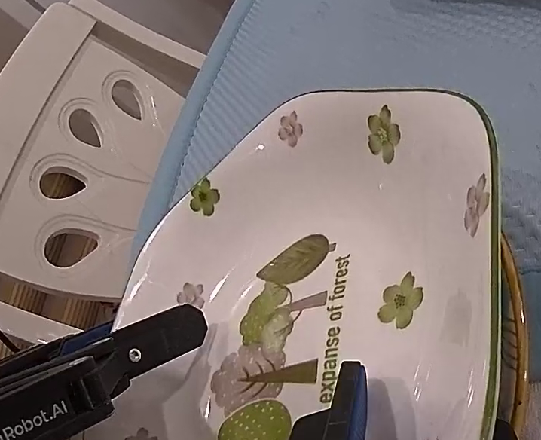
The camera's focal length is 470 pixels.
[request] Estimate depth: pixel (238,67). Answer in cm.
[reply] 33.3
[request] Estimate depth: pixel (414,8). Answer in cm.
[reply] 23.3
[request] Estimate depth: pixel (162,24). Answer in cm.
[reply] 108.5
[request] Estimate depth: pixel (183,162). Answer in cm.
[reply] 30.9
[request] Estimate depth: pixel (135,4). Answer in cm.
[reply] 102.1
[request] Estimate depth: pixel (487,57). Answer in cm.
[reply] 18.1
